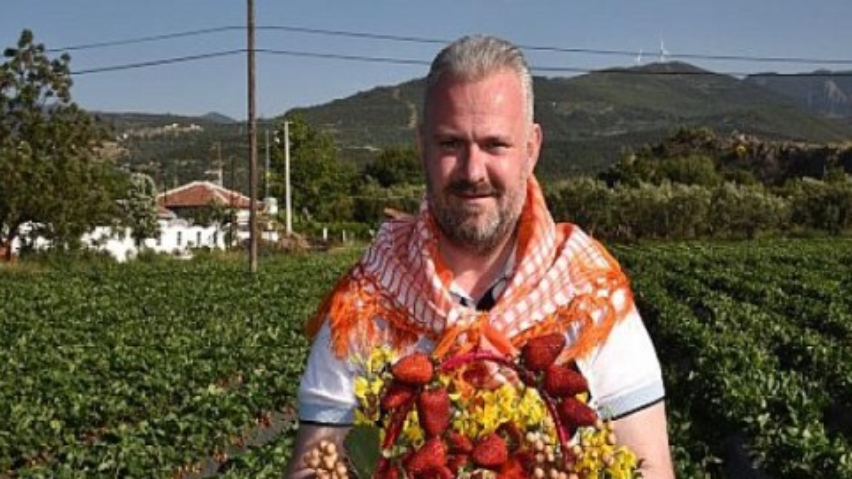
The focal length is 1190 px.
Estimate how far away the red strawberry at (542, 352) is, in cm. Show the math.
Edge pixels: (521, 349), (563, 349)
True span ≈ 8.2 cm
Span in pixels = 563 − 521 = 42 px
Depth = focal length × true span / span in pixels = 1190 × 8.2 / 42 = 232.3 cm
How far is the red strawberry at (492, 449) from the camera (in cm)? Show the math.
Edge pixels: (491, 434), (491, 469)
True span ≈ 6.5 cm
Span in pixels = 469 − 434 = 35 px
Depth = focal length × true span / span in pixels = 1190 × 6.5 / 35 = 221.0 cm
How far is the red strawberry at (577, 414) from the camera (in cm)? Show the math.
Edge pixels: (558, 414), (596, 414)
True span ≈ 7.3 cm
Span in pixels = 596 − 558 = 38 px
Depth = focal length × true span / span in pixels = 1190 × 7.3 / 38 = 228.6 cm
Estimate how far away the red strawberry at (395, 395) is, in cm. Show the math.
Edge pixels: (380, 404), (415, 390)
True span ≈ 7.1 cm
Span in pixels = √((415 − 380)² + (404 − 390)²) = 38 px
Depth = focal length × true span / span in pixels = 1190 × 7.1 / 38 = 222.3 cm
